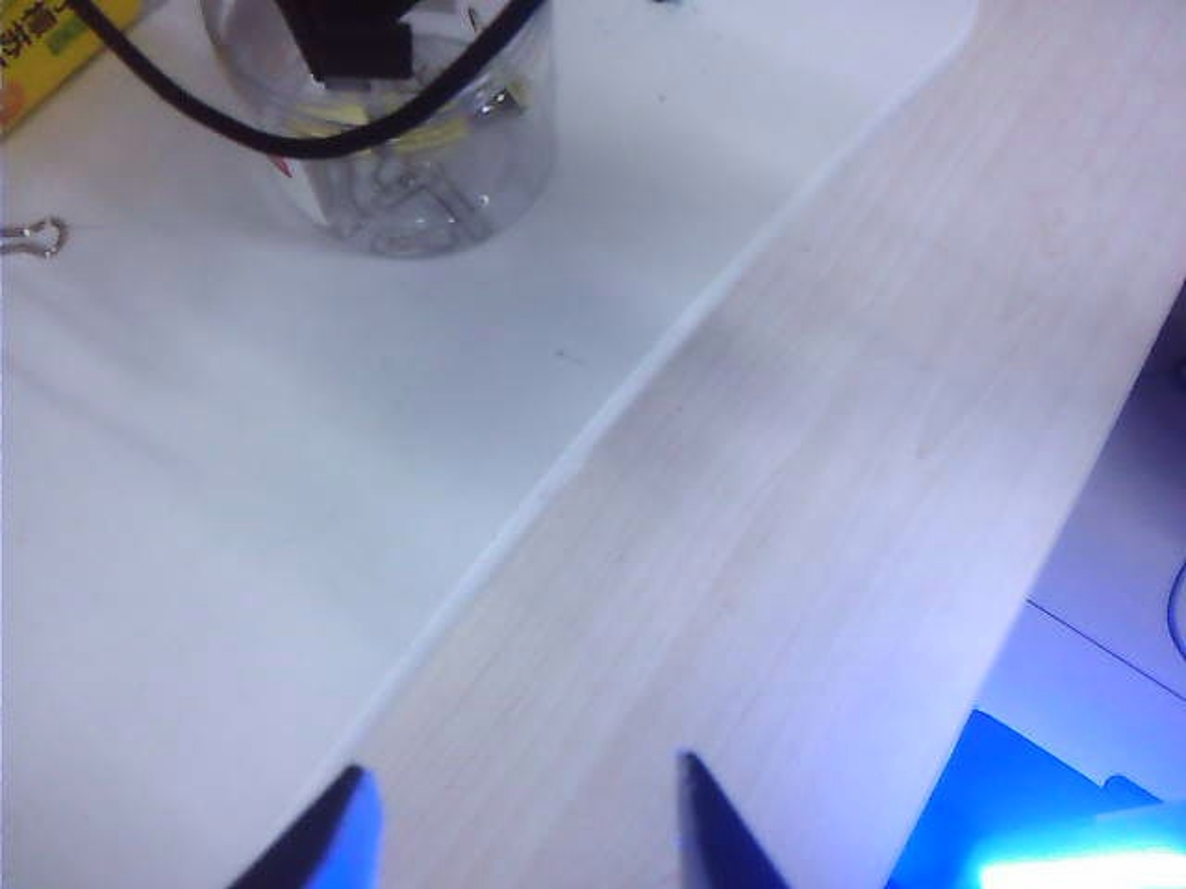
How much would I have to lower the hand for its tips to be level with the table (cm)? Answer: 14 centimetres
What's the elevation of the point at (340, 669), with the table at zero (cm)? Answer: 0 centimetres
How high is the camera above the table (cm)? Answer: 24 centimetres
